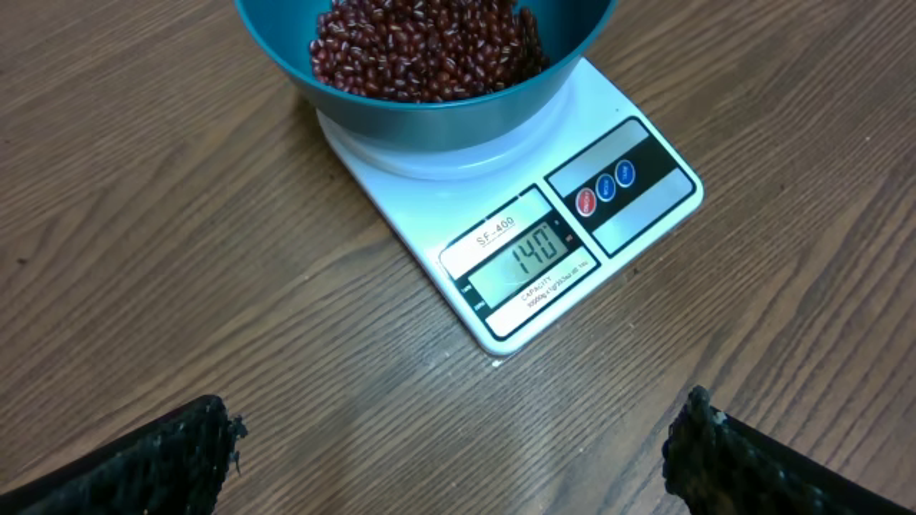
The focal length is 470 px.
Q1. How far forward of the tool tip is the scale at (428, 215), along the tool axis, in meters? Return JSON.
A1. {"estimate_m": 0.157}

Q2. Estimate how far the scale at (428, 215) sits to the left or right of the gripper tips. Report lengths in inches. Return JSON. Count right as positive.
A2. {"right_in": -0.6}

